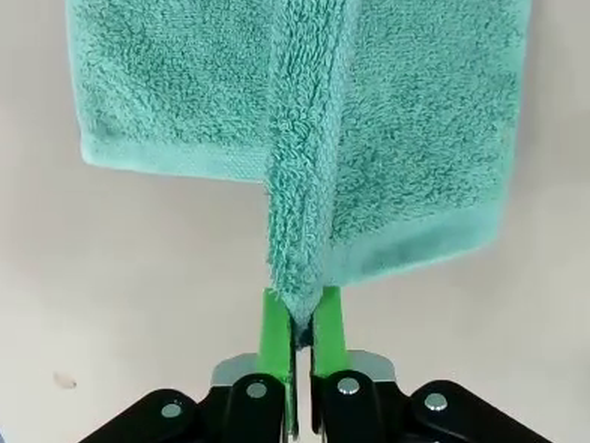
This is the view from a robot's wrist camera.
Relative to the camera, the spot at (500, 207) sits at a depth of twenty-four centimetres.
Measured from the camera, the closer of the spot at (113, 355) and the spot at (21, 440) is the spot at (113, 355).
The Euclidean distance from the spot at (431, 353) to the spot at (427, 341) measures one centimetre.
In this image, the depth of the spot at (469, 299) is roughly twenty-eight centimetres.
The 3D distance between the spot at (500, 207) and the spot at (30, 287) comes to twenty-eight centimetres.
The spot at (30, 287) sits thirty-three centimetres from the camera.
The segment joining the spot at (21, 440) and the spot at (113, 355) has a length of twenty centimetres.
